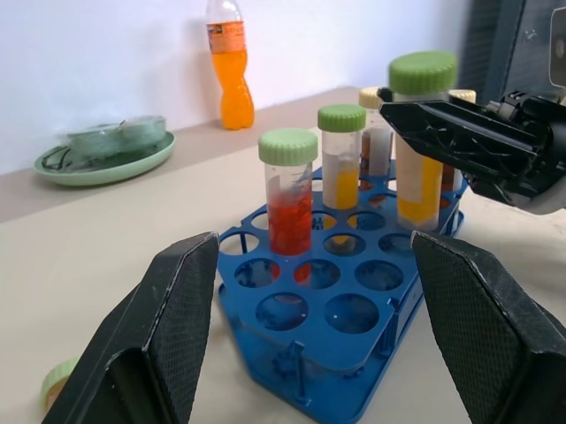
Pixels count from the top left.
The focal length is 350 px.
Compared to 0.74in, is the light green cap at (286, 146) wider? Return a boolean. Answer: true
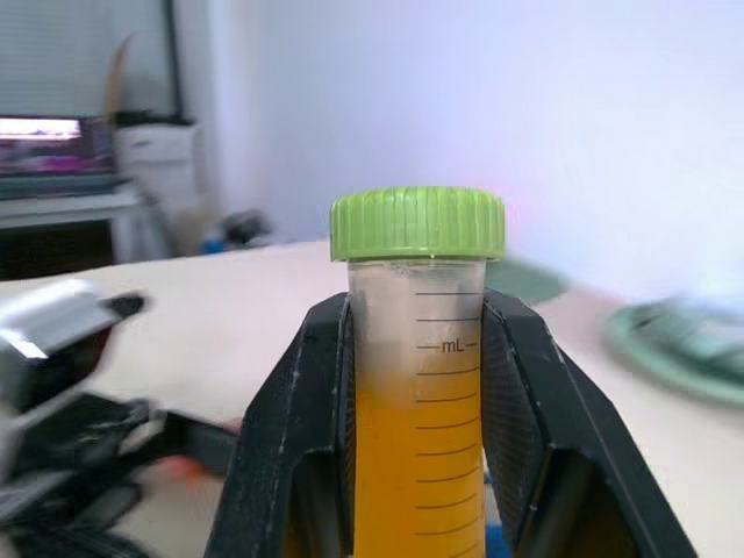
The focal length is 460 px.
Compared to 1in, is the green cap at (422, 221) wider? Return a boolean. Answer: false
